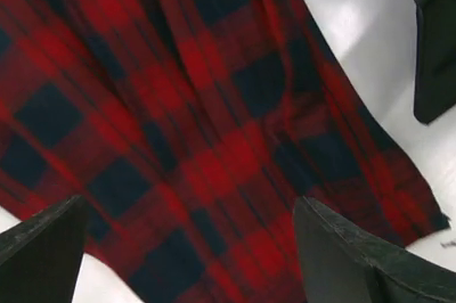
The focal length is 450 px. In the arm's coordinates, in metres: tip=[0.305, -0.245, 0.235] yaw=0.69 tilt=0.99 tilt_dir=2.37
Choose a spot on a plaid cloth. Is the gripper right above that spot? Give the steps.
Plaid cloth: pixel (148, 70)
Spot straight below the gripper: (241, 199)
Offset right in the image ≈ -0.072 m
Offset up in the image ≈ 0.103 m
Image right, in the arm's axes = (cos(yaw), sin(yaw)) = (cos(0.69), sin(0.69)) = (0.771, 0.637)
Image up, in the arm's axes = (-sin(yaw), cos(yaw)) = (-0.637, 0.771)
Move = offset right × image right + offset up × image up = -0.072 × (0.771, 0.637) + 0.103 × (-0.637, 0.771) = (-0.121, 0.034) m
Target = tip + move = (0.305, -0.245) + (-0.121, 0.034) = (0.184, -0.211) m
Distance to move = √((-0.121)² + 0.034²) = 0.126 m
Lined up (within 0.02 m)? 0.126 ≥ 0.02, so no
